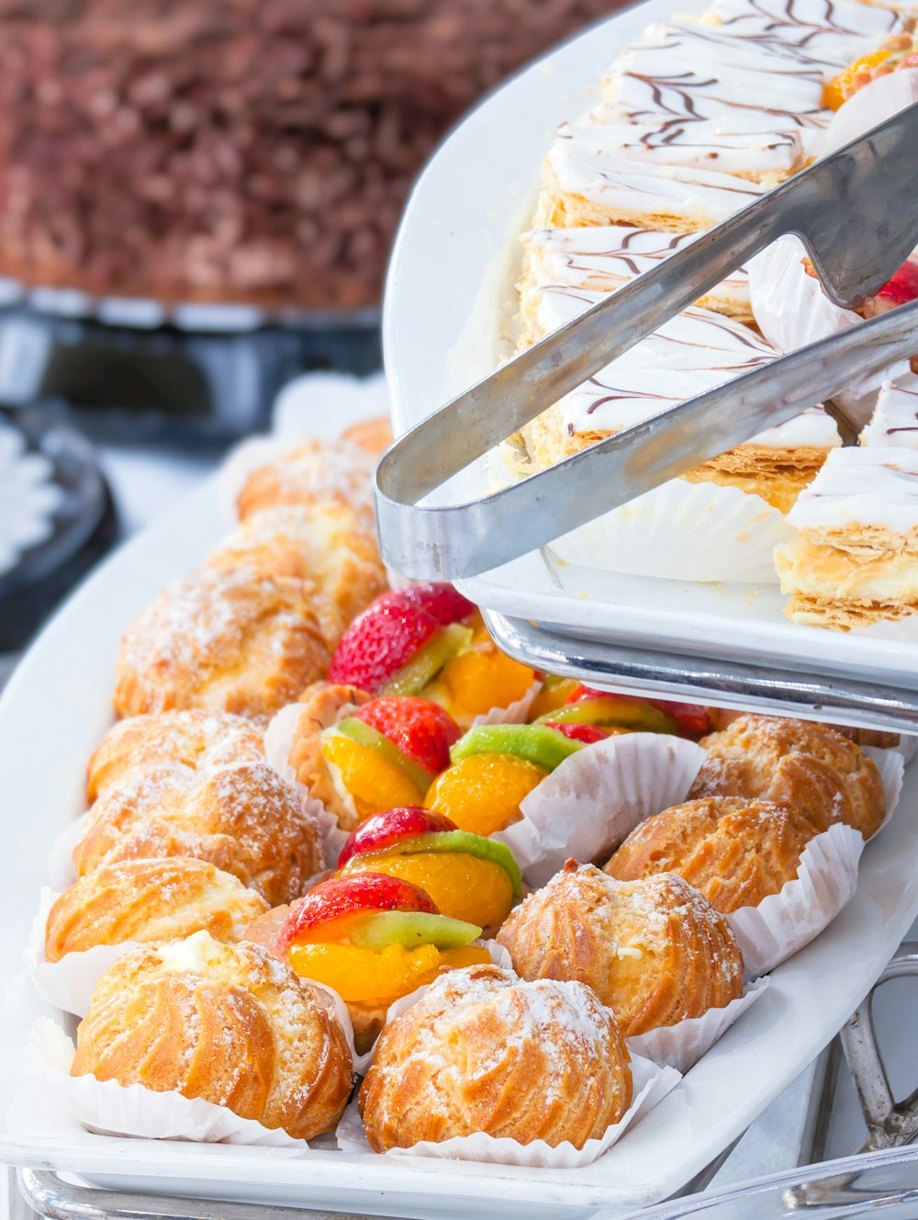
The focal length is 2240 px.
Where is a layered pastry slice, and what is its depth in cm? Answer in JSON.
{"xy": [672, 383], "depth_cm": 49.1}
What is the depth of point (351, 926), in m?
0.52
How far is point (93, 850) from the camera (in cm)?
57.0
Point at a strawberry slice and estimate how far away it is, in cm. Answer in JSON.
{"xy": [352, 902], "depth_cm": 51.7}
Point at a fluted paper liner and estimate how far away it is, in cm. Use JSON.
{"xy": [538, 1148], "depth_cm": 47.0}
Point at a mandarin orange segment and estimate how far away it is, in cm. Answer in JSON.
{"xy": [448, 881], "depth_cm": 53.5}
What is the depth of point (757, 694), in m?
0.44
